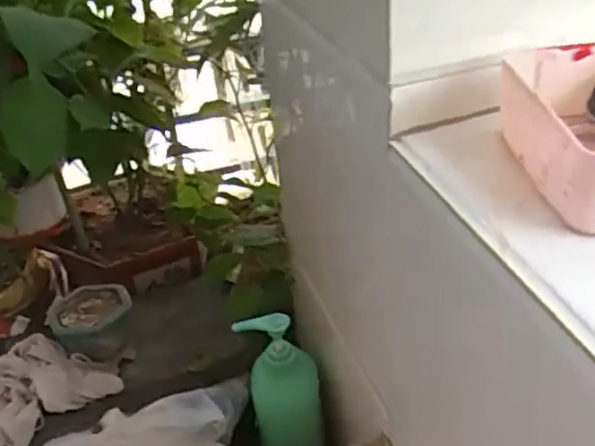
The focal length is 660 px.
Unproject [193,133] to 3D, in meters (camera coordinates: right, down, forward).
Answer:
(-0.174, -0.149, 1.115)

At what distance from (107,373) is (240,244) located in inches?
8.08

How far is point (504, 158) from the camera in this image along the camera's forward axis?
0.370 metres

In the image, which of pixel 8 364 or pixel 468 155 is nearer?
pixel 468 155

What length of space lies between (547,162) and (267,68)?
72.6 centimetres

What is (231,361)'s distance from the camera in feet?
2.558

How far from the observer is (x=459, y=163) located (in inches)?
15.08

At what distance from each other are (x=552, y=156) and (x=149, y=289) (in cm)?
73.2

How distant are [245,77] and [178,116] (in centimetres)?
12.3

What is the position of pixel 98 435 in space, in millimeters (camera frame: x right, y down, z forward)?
(-207, 221, 695)

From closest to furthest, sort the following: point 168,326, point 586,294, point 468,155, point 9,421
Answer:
point 586,294 < point 468,155 < point 9,421 < point 168,326

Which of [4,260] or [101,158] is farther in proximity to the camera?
[4,260]

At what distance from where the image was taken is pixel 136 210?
1.020 metres

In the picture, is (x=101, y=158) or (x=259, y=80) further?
(x=259, y=80)

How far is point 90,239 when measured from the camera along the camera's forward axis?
37.39 inches

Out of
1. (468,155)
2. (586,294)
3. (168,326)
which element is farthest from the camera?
(168,326)

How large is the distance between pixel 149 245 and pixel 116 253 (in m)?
0.049

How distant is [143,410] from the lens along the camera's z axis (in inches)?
27.48

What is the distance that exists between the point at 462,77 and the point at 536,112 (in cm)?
7.4

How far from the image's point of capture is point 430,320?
2.951 feet

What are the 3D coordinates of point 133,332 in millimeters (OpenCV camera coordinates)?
(-198, 133, 810)

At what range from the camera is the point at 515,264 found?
305 mm

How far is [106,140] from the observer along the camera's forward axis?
696 millimetres
